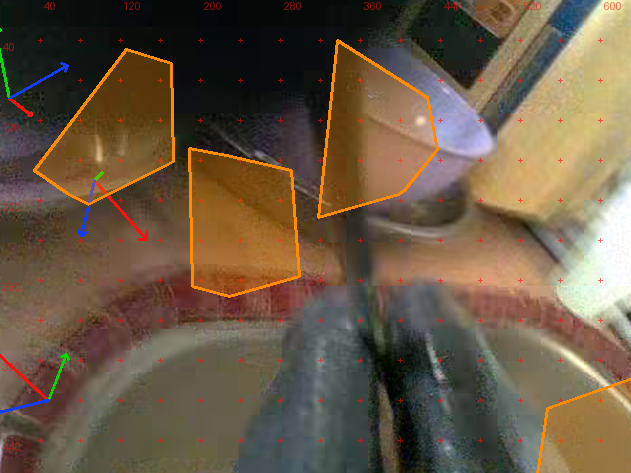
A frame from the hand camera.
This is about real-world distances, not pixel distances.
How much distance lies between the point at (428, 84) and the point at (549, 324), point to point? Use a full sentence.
The direct distance between the point at (428, 84) and the point at (549, 324) works out to 15.8 cm.
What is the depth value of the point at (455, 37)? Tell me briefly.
The point at (455, 37) sits 33.2 cm from the camera.
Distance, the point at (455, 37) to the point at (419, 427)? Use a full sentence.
The estimated distance from the point at (419, 427) to the point at (455, 37) is 31.4 cm.
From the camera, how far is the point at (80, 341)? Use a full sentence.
The estimated depth of the point at (80, 341) from the camera is 14.8 cm.
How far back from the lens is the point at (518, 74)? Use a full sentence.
Seen from the camera, the point at (518, 74) lies at a depth of 29.8 cm.
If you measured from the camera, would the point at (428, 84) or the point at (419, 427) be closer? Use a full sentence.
For the point at (428, 84) versus the point at (419, 427), closer to the camera is the point at (419, 427).
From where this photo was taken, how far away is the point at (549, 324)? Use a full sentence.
In camera coordinates, the point at (549, 324) has a depth of 31.8 cm.
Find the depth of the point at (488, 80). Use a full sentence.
From the lens, the point at (488, 80) is about 31.3 cm away.
